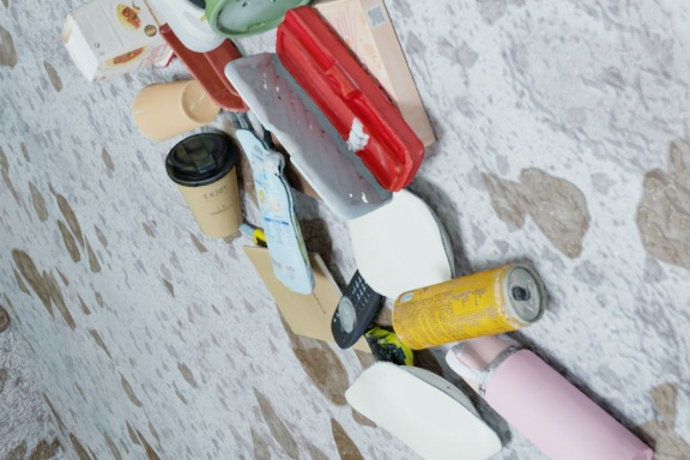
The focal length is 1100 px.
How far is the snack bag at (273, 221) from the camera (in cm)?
128.2
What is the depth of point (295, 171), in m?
1.199
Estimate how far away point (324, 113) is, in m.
0.989
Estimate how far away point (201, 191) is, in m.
1.387
